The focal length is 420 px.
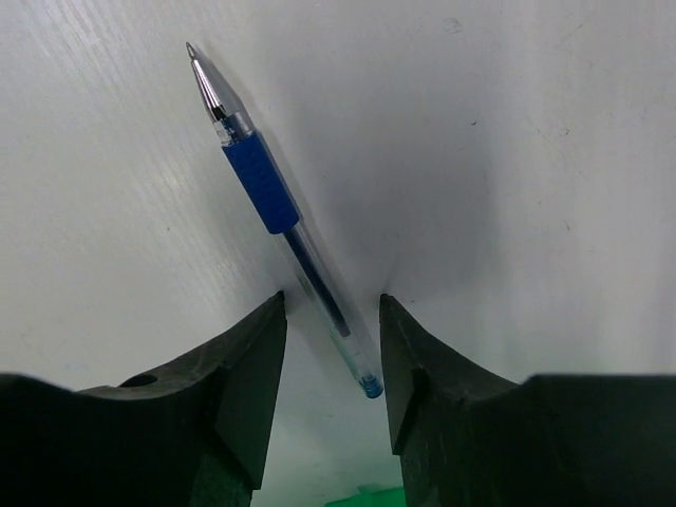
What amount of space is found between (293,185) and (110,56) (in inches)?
2.25

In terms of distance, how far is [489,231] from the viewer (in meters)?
0.136

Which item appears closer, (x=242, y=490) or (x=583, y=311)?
(x=242, y=490)

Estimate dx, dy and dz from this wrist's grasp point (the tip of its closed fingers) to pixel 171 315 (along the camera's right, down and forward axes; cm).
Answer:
(-5.8, 0.5, 0.1)

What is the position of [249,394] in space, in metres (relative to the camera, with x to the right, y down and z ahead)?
(-0.023, 0.033, 0.096)

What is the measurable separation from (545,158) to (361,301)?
2.98 inches

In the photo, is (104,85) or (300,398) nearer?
(104,85)

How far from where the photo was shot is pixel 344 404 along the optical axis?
180 millimetres

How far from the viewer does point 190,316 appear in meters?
0.151

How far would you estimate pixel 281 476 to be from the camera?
0.209 m

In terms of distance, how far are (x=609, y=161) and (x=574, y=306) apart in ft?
0.189

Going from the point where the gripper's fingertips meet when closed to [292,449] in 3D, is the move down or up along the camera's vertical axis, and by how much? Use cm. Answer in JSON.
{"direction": "down", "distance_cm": 7.6}

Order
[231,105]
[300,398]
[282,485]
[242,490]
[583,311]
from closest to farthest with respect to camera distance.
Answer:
1. [242,490]
2. [231,105]
3. [583,311]
4. [300,398]
5. [282,485]

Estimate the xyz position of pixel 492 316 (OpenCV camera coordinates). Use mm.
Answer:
(55, 25, 156)

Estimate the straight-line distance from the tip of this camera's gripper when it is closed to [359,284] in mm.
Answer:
13

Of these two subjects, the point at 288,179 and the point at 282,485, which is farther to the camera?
the point at 282,485

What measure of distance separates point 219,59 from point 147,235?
60 mm

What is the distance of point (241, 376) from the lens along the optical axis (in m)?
0.089

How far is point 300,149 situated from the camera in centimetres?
11.9

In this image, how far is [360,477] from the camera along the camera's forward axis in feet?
0.694

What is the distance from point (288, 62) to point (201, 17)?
0.023 metres

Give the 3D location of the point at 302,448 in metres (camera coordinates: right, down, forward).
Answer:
(-0.021, 0.094, 0.197)

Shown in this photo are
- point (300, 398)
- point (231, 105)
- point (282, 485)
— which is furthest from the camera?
point (282, 485)

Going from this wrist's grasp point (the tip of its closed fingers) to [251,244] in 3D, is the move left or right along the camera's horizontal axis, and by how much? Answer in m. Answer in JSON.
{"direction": "left", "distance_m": 0.025}

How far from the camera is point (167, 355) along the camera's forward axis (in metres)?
0.162

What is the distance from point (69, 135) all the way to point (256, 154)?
5.3 centimetres

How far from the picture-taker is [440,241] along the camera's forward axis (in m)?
0.137
